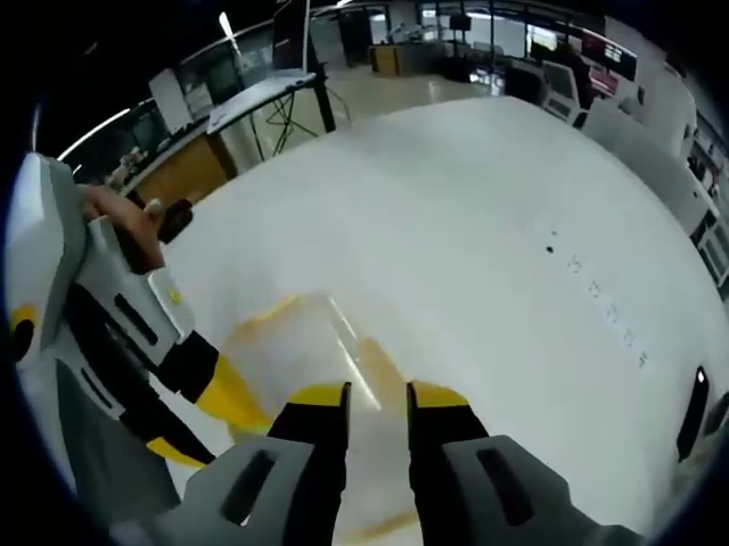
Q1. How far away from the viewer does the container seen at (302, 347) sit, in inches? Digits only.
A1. 8.9

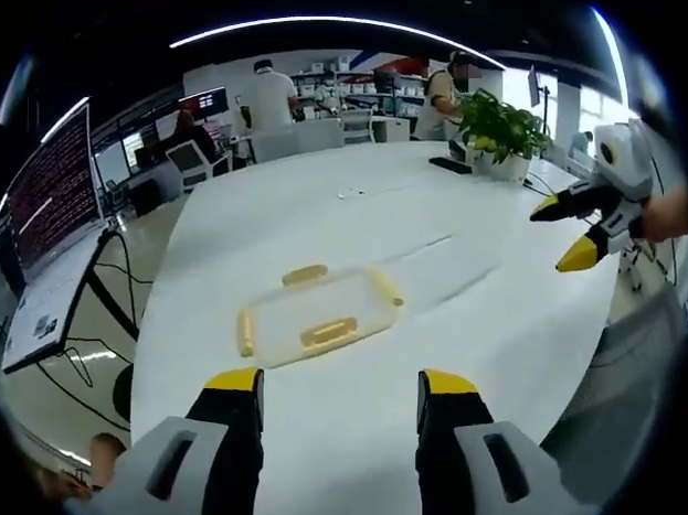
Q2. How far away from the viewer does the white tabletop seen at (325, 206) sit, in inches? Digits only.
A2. 20.4

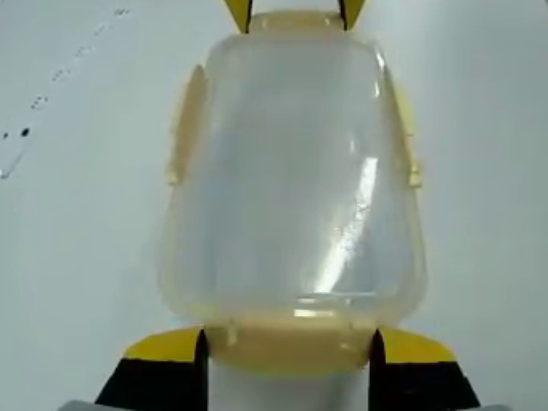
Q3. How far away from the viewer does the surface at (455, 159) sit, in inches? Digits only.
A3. 9.0

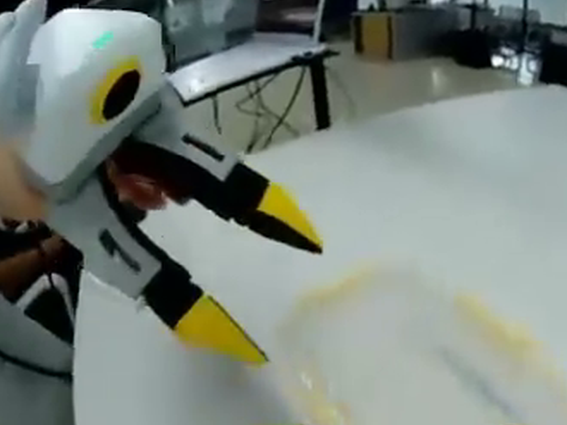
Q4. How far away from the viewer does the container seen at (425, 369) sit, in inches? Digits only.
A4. 9.2

